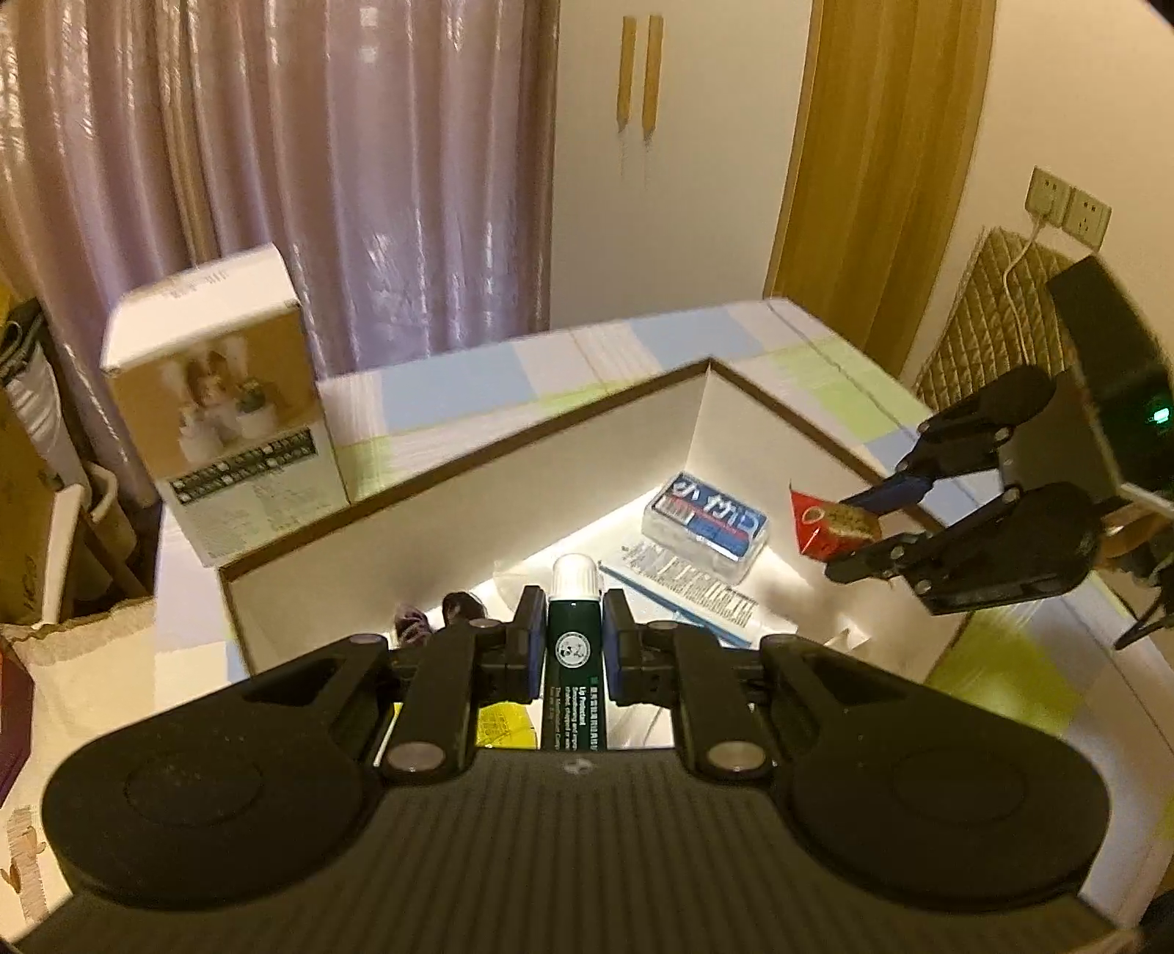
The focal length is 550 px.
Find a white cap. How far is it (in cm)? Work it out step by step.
Position in the image: (577, 574)
Opposite edges: (553, 576), (598, 577)
Size in the image = sqrt((598 - 553)^2 + (577 - 576)^2) = 45 px
Real size: about 1.2 cm
Depth = focal length * real size / size in the image = 550 * 1.2 / 45 = 14.7 cm
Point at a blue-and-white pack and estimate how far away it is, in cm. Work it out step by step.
Position in the image: (690, 518)
Opposite edges: (655, 496), (757, 554)
Size in the image = sqrt((757 - 655)^2 + (554 - 496)^2) = 117 px
Real size: about 8.4 cm
Depth = focal length * real size / size in the image = 550 * 8.4 / 117 = 39.5 cm
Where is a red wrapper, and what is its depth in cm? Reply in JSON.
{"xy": [829, 528], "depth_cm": 25.2}
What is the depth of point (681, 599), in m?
0.344
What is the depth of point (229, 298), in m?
0.278
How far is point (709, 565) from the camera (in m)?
0.365
